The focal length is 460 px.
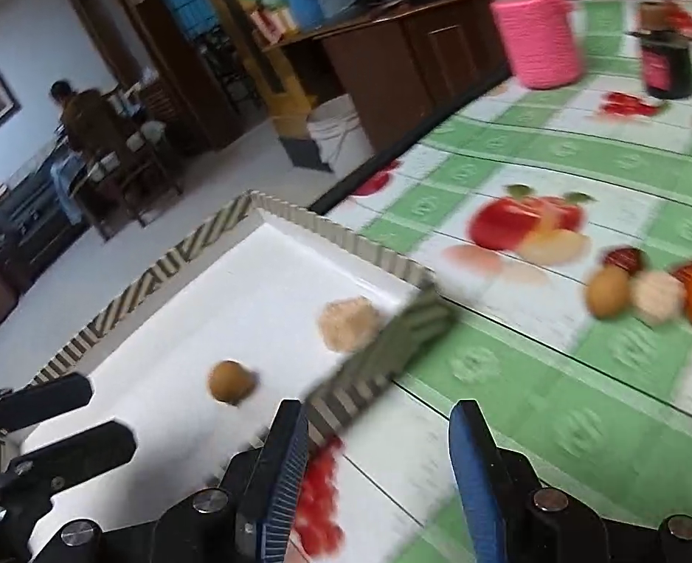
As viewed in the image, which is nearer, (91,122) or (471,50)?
(471,50)

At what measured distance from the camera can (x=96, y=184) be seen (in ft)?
9.89

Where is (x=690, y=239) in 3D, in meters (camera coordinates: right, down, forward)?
(0.202, -0.027, 0.212)

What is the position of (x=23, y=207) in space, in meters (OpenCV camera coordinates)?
(-3.278, -0.778, 3.748)

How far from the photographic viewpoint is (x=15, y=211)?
3.72m

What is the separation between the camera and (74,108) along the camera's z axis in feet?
8.65

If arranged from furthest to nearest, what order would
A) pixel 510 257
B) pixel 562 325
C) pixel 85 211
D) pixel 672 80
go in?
pixel 85 211, pixel 672 80, pixel 510 257, pixel 562 325

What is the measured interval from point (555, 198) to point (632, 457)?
19.2 centimetres

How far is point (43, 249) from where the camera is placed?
12.250 feet

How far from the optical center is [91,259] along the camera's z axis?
10.516 feet

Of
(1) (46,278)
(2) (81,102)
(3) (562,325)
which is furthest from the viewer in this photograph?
(1) (46,278)

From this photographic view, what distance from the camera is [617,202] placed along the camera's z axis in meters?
0.26

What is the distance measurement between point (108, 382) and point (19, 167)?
5.02 m

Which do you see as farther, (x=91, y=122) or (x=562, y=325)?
(x=91, y=122)

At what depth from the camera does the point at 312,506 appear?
7.89 inches

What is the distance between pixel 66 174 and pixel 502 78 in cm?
361.3

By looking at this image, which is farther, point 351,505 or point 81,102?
point 81,102

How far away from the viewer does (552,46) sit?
383 millimetres

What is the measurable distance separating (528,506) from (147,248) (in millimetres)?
2982

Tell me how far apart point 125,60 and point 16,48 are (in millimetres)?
1352

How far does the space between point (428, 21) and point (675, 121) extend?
1195 mm

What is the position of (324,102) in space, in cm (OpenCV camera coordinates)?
(-10.8, -86.3, 208.6)

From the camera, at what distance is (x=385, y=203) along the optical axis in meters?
0.37
